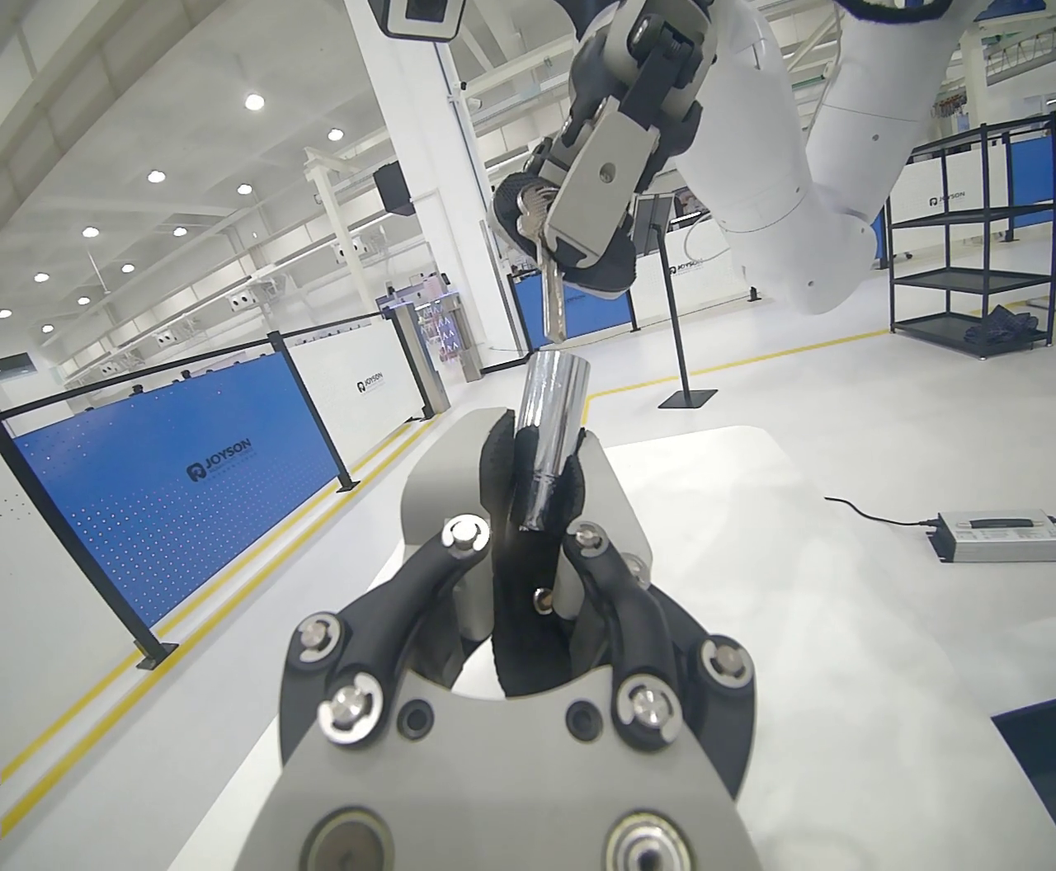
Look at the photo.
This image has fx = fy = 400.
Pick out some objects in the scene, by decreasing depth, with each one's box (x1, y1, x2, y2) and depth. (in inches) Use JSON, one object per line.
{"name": "blue barrier panel", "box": [515, 274, 630, 350], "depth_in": 202.6}
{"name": "black sign stand", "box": [649, 221, 718, 409], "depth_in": 97.6}
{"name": "blue barrier panel", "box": [16, 354, 336, 625], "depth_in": 70.9}

